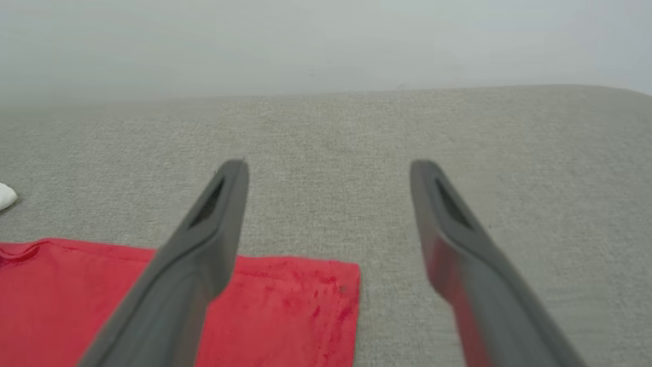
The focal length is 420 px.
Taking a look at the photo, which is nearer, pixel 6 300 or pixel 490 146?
pixel 6 300

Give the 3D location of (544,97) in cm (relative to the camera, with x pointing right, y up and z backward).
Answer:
(21.2, 8.3, -39.9)

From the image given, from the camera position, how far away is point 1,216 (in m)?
0.30

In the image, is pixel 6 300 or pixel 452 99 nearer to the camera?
pixel 6 300

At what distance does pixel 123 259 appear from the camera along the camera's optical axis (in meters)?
0.26

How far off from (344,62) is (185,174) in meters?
0.31

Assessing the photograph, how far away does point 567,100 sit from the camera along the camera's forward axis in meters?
0.39

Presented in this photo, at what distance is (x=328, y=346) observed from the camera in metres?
0.22

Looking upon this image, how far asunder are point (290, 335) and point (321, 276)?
0.119ft

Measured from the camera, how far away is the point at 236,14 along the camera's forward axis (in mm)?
519

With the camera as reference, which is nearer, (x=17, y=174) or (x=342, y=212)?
(x=342, y=212)

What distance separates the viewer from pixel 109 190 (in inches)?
12.47

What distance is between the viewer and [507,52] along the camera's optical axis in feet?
1.79

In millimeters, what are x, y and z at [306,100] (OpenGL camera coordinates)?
(-19, 85, -419)

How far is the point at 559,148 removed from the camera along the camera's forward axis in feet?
1.09

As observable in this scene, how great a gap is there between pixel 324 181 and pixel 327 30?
0.29 m

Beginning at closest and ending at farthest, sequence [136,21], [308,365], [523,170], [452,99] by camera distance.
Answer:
[308,365] → [523,170] → [452,99] → [136,21]

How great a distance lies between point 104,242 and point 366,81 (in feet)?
1.33

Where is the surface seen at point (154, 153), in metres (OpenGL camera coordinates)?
(-0.145, 0.026, -0.353)

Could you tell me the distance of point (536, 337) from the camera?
66 millimetres

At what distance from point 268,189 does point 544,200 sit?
194mm

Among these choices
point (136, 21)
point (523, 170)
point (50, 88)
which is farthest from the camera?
point (50, 88)

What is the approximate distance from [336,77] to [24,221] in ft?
1.32
